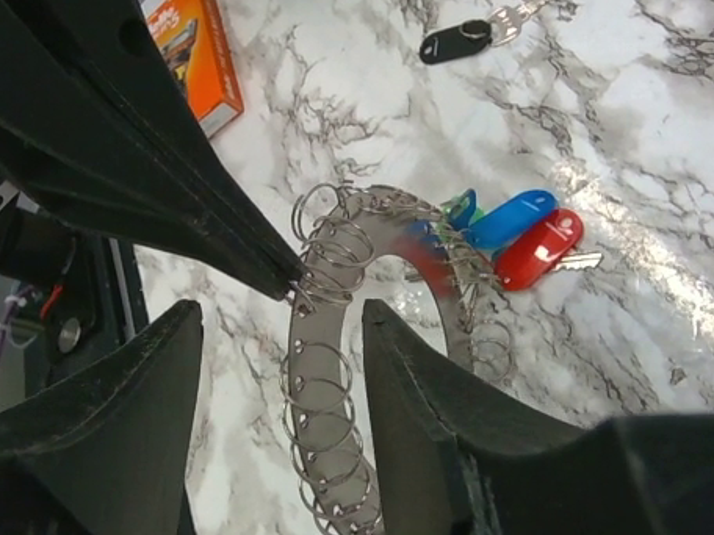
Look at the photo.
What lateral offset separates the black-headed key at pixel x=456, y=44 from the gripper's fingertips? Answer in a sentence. Relative to the jaws, the side-to-side position of the black-headed key at pixel x=456, y=44 is 4.0 in right.
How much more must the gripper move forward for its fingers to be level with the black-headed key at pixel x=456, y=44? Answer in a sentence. Moving straight along its axis, the tool tip reaches the level of the black-headed key at pixel x=456, y=44 after 9.7 in.
